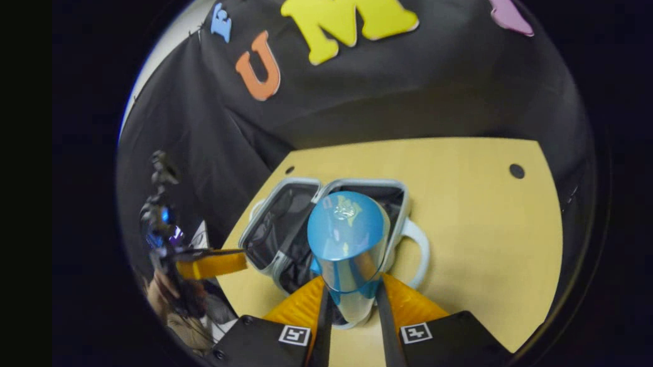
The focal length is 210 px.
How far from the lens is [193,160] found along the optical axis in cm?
81.7

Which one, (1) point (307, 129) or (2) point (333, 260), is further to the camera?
(1) point (307, 129)

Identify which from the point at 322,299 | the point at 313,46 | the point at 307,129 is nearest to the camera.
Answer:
the point at 322,299

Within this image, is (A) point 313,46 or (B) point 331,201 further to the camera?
(A) point 313,46

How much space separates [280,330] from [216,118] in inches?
32.61

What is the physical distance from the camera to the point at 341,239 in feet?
0.241

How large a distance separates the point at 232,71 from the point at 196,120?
0.915 feet

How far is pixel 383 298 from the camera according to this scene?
9.7 centimetres

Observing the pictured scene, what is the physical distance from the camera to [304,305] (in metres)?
0.094

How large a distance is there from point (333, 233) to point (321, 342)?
0.060 meters

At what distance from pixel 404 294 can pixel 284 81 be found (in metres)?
0.699

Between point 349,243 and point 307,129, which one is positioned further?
point 307,129

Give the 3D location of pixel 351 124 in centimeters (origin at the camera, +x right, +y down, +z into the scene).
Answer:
(8.1, -23.1, 67.7)

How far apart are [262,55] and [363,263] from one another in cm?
71.4

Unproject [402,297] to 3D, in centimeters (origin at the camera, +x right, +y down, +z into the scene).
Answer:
(4.1, 7.2, 9.3)

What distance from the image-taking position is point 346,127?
691 mm

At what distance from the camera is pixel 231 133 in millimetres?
734

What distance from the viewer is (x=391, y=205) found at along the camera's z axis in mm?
385

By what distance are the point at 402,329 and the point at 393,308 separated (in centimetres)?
2.5

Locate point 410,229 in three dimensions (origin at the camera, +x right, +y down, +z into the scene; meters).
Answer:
(0.149, 0.092, 0.336)

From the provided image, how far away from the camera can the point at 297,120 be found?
699 millimetres

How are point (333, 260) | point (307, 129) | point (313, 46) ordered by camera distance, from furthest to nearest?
point (307, 129)
point (313, 46)
point (333, 260)

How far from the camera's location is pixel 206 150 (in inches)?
30.88
